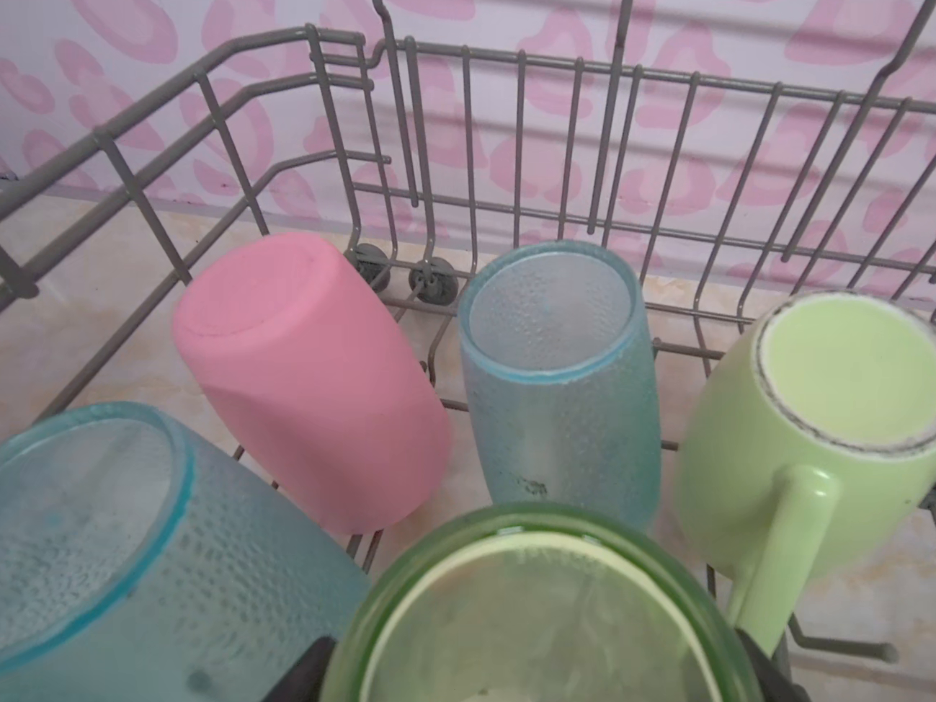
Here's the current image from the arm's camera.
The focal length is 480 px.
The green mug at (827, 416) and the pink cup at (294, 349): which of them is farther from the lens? pink cup
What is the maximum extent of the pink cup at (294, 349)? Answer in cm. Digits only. 12.1
